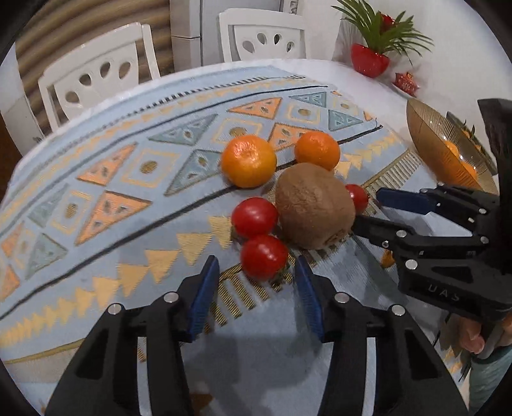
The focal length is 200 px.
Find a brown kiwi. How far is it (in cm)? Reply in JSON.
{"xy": [315, 205], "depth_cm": 10.8}
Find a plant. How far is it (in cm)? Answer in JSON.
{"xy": [370, 61], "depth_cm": 45.5}
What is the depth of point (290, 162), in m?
0.187
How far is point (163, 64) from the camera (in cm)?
111.8
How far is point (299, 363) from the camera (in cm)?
9.6
